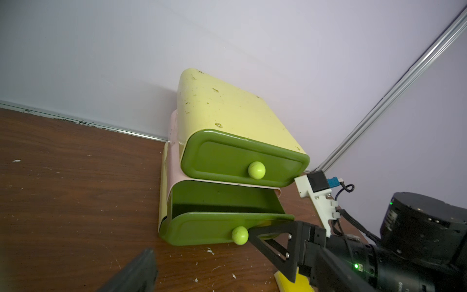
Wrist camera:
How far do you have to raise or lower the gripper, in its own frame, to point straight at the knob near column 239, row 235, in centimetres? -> 12.0 down
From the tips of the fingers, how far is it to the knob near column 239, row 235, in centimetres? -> 15.9
